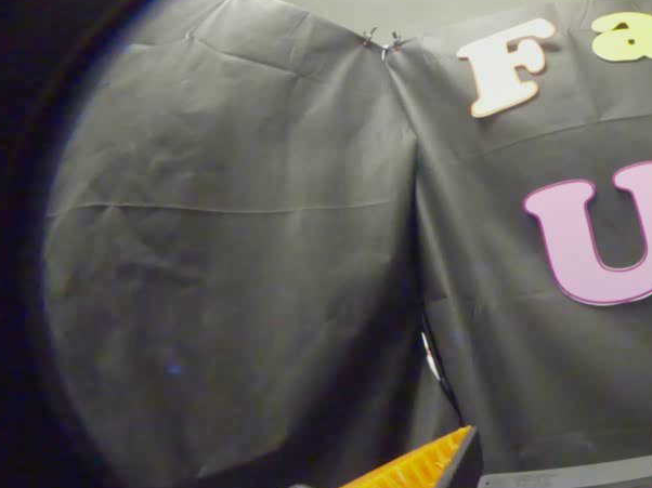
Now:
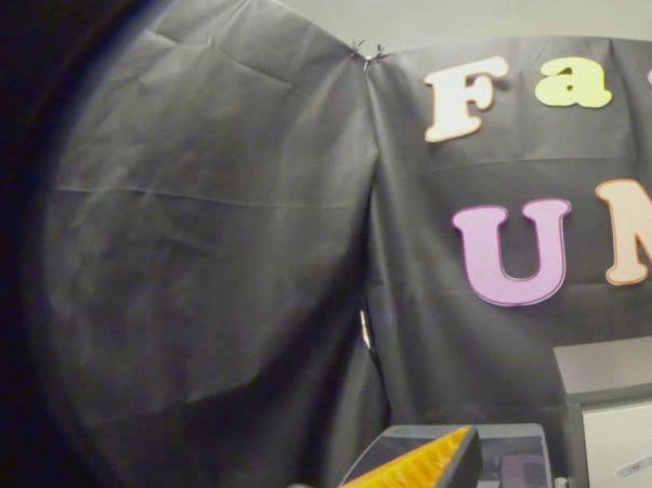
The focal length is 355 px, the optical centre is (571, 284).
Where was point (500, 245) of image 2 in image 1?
[591, 227]
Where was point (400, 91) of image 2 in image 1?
[429, 72]
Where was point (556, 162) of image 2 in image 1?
[641, 120]
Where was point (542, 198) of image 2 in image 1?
[635, 162]
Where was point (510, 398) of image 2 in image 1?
[625, 420]
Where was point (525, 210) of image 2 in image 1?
[617, 179]
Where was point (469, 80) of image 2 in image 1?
[511, 46]
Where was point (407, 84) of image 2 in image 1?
[437, 64]
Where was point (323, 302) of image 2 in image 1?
[367, 329]
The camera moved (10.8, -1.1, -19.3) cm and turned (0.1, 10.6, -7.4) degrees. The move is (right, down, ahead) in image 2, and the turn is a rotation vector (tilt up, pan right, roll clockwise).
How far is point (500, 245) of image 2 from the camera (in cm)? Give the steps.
In image 1: (591, 227)
Lens distortion: too large to triangulate
Depth ≈ 83.1 cm
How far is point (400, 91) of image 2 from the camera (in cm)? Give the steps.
In image 1: (429, 72)
Lens distortion: too large to triangulate
Depth ≈ 79.6 cm
